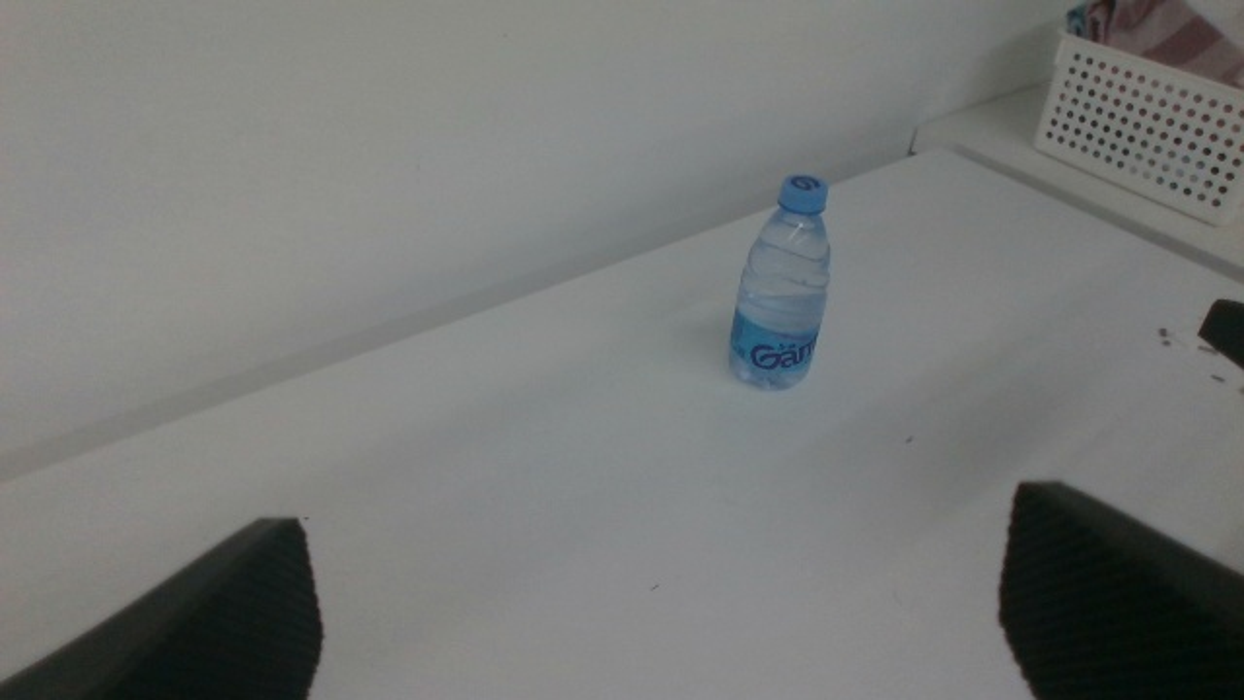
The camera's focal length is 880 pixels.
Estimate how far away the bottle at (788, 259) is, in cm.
64.0
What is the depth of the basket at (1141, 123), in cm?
90.1
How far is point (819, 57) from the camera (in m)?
0.873
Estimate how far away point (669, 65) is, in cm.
77.1
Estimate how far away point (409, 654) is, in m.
0.474
